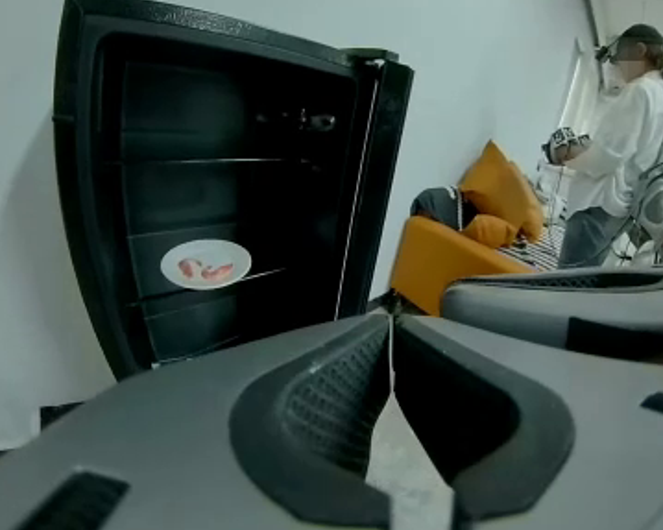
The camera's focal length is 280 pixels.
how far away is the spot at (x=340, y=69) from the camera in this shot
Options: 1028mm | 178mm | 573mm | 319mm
319mm
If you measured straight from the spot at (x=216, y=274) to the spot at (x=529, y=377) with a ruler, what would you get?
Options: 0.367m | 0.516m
0.516m
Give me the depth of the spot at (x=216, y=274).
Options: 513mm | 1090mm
513mm
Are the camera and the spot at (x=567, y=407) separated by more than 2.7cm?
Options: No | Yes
Yes
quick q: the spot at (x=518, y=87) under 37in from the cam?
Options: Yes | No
No
